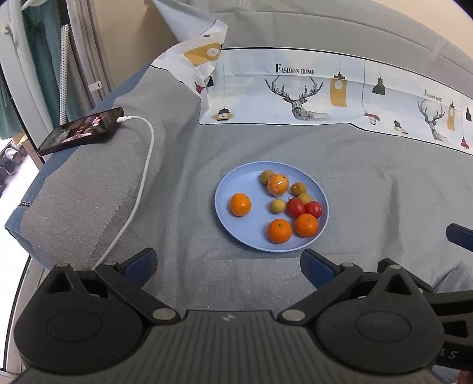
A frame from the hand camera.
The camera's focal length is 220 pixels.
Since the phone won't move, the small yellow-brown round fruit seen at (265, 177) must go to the left in the image to meet it.
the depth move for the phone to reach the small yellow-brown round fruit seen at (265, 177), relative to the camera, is farther
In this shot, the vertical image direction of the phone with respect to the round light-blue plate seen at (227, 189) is up.
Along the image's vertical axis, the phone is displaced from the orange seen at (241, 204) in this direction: up.
